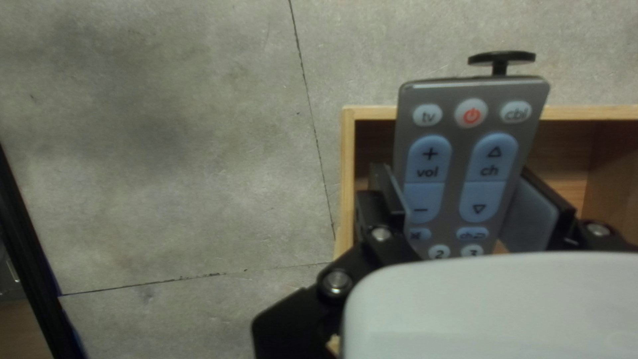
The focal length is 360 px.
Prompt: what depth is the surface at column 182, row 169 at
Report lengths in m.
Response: Depth: 0.342 metres.

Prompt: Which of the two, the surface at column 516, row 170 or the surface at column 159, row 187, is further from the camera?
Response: The surface at column 159, row 187 is further away.

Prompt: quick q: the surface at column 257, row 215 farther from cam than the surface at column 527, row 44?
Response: Yes

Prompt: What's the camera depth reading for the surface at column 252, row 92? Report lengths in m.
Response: Estimated at 0.314 metres.

